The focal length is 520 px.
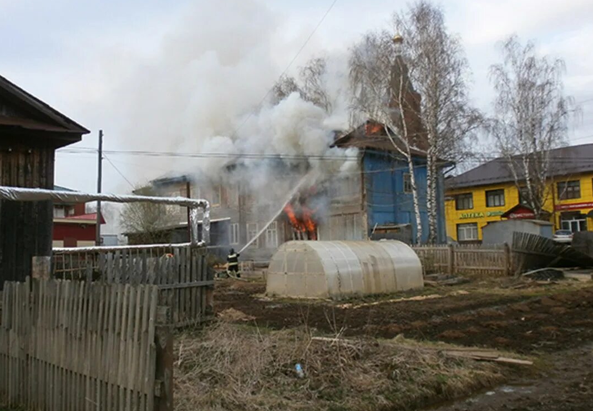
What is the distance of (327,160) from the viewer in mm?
30930

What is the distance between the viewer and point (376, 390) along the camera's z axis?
616 cm

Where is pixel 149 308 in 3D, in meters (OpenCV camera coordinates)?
(-1.20, 0.84, 4.23)

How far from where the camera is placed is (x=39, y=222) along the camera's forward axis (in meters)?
8.78

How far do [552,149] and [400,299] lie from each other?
1058 inches

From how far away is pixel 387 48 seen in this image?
93.7 ft

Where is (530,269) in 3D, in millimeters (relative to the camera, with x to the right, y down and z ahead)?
(10022, 2719, 22095)

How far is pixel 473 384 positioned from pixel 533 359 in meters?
1.89

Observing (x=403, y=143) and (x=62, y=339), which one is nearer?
(x=62, y=339)

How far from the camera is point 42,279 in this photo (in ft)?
19.0

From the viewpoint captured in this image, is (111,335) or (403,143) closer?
(111,335)

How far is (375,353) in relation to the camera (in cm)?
714

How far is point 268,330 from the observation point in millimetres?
9985

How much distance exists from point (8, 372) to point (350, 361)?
4151 millimetres

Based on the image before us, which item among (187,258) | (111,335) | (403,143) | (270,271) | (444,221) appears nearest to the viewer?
(111,335)

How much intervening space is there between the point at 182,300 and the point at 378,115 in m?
22.0

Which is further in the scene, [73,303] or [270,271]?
[270,271]

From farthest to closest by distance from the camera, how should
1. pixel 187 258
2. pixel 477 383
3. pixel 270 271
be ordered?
pixel 270 271, pixel 187 258, pixel 477 383

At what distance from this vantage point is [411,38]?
28.8 metres

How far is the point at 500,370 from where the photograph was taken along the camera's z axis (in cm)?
727

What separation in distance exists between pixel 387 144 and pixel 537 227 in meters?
9.53

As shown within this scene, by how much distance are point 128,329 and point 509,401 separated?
4.55 m

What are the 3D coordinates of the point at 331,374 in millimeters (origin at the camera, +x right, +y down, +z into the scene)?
(435, 2096, 6423)
